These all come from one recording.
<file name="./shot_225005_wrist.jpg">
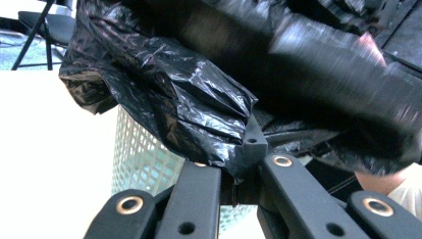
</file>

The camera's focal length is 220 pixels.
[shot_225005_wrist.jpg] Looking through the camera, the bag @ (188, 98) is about 85 millimetres away.
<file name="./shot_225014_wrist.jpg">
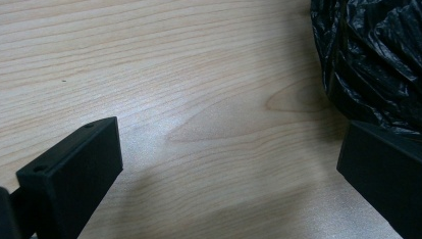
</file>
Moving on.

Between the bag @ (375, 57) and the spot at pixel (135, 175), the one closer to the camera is the bag @ (375, 57).
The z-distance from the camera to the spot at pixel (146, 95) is 128 millimetres.
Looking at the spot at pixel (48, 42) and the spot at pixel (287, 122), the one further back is the spot at pixel (48, 42).
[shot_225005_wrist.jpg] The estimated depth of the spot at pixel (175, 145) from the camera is 86 millimetres.
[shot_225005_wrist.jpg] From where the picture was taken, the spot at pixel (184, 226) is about 53 millimetres away.
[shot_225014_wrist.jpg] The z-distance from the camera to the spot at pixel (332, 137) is 120 millimetres.
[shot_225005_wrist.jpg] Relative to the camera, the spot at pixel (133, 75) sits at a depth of 96 millimetres.
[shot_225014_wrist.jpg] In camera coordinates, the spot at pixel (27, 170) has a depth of 55 millimetres.
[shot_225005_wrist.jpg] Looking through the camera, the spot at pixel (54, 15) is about 1317 millimetres away.
